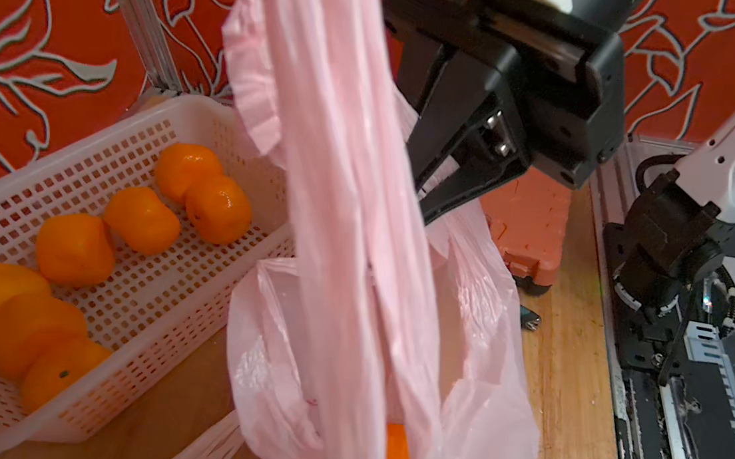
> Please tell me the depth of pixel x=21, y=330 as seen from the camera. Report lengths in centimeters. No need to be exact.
42 centimeters.
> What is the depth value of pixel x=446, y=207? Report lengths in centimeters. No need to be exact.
20 centimeters.
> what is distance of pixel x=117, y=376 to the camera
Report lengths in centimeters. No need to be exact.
38 centimeters.
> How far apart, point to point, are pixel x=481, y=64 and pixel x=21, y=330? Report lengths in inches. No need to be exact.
17 inches.
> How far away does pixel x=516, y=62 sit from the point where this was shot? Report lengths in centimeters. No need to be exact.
17 centimeters.
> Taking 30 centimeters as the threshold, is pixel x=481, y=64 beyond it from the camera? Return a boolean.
False
